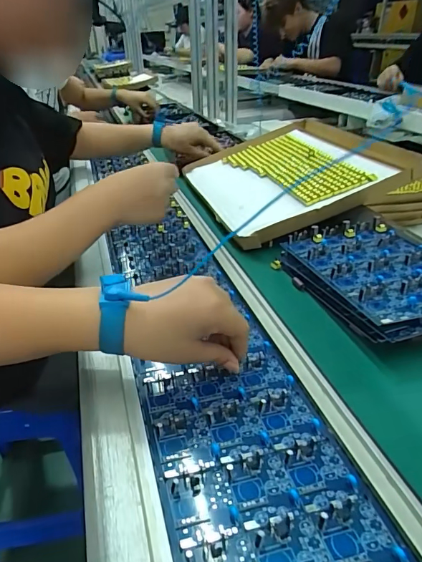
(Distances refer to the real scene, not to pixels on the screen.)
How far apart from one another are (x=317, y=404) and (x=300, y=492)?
85 mm

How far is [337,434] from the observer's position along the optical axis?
326 mm

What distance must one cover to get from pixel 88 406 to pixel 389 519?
0.23m

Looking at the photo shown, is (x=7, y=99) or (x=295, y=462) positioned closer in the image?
(x=295, y=462)

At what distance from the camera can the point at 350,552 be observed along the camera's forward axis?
0.830 feet

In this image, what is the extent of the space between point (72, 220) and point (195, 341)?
23.4 centimetres

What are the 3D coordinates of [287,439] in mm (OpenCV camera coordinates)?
(59, 123, 321)

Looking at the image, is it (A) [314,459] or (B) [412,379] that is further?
(B) [412,379]

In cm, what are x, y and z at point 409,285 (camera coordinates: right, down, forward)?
(18.5, 0.5, 40.4)

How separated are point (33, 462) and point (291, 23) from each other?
2259 mm

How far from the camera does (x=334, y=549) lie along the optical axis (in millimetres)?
254

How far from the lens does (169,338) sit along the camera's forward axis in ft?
1.07

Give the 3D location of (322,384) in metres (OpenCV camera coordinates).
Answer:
(0.094, 0.088, 0.355)

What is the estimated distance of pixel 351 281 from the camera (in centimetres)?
42.8

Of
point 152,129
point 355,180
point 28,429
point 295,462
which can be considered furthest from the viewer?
point 152,129

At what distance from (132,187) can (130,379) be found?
0.24 m

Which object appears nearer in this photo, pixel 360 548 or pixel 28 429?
pixel 360 548

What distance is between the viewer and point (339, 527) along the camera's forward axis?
26.5 centimetres

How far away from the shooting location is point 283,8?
212.3 centimetres

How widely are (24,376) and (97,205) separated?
330 mm

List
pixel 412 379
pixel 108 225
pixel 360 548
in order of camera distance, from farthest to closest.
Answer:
pixel 108 225
pixel 412 379
pixel 360 548

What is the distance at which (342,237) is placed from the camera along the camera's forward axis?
0.52 metres

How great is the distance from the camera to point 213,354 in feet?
1.17
